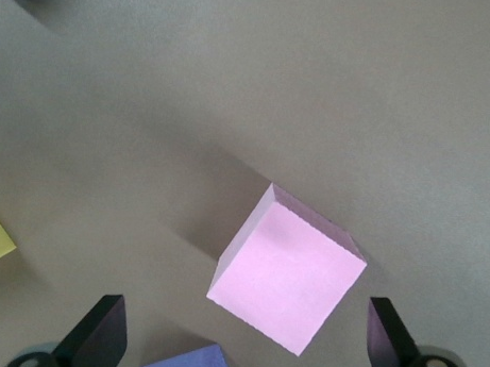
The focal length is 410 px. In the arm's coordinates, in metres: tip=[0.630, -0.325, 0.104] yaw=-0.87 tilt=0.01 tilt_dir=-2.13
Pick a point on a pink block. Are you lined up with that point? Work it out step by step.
Pink block: at (288, 266)
Where the gripper would land: (252, 274)
Offset right in the image ≈ 0.019 m
Offset up in the image ≈ 0.004 m
Image right, in the arm's axes = (cos(yaw), sin(yaw)) = (cos(-0.87), sin(-0.87)) = (0.645, -0.764)
Image up, in the arm's axes = (-sin(yaw), cos(yaw)) = (0.764, 0.645)
Move = offset right × image right + offset up × image up = 0.019 × (0.645, -0.764) + 0.004 × (0.764, 0.645) = (0.015, -0.012) m
Goal = tip + move = (0.630, -0.325) + (0.015, -0.012) = (0.645, -0.337) m
Length of the move = √(0.015² + (-0.012)²) = 0.019 m
Lined up (within 0.02 m)? 0.019 < 0.02, so yes
